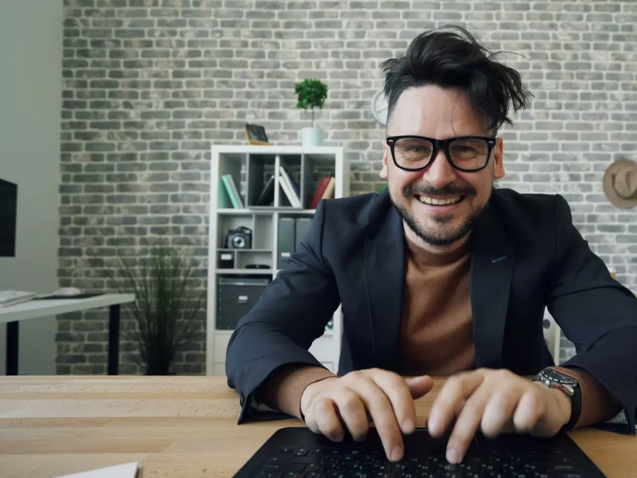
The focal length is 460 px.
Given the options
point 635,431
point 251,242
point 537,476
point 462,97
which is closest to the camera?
point 537,476

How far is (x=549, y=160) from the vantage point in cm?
353

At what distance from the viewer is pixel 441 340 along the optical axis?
129cm

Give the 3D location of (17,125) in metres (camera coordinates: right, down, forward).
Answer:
(-2.05, -0.78, 3.11)

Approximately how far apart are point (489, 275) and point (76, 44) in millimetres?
3722

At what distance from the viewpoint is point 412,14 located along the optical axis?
3547mm

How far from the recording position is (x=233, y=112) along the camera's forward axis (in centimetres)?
357

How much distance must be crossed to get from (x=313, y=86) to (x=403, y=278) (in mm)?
2320

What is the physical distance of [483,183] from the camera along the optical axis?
3.79ft

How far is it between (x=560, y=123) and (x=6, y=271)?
161 inches

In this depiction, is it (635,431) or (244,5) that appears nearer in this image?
(635,431)

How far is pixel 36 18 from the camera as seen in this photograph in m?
3.27

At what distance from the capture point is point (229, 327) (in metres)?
3.12

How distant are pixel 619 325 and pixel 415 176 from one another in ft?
1.83

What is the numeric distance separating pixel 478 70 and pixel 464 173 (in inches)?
10.3

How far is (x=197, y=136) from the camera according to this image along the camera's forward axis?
357cm

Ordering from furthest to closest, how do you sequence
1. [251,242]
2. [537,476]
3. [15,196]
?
[251,242], [15,196], [537,476]

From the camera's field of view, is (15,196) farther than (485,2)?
No

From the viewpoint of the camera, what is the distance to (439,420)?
60 cm

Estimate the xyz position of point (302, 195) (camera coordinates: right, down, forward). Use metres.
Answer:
(-0.11, -0.30, 3.10)

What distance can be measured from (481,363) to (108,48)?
3.65 meters

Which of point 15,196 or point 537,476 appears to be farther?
point 15,196

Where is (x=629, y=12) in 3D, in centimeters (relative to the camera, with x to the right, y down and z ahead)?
(239, -174, 350)
